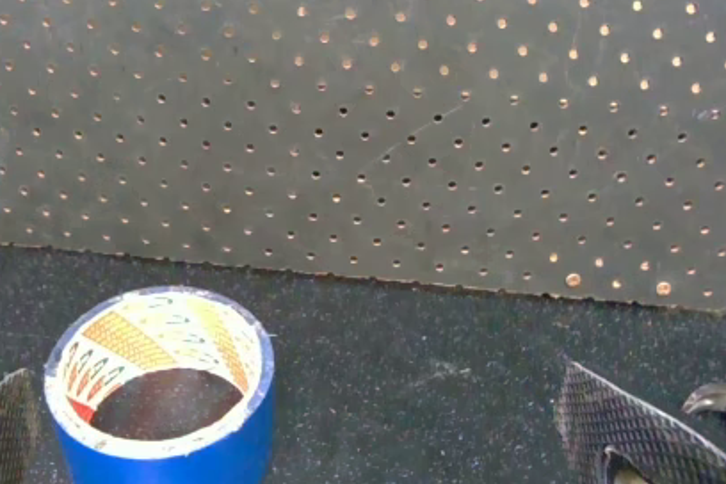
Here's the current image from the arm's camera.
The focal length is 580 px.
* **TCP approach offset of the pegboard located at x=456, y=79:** 225 mm
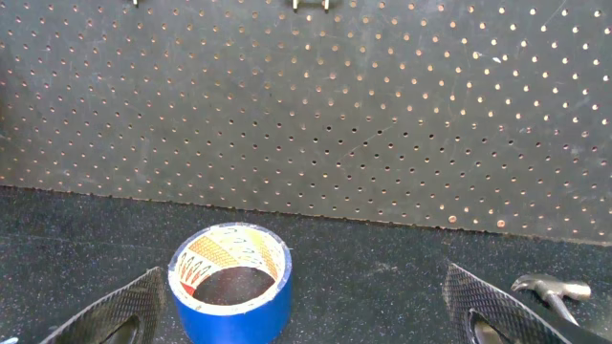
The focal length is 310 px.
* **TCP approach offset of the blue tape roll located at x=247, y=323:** 61 mm
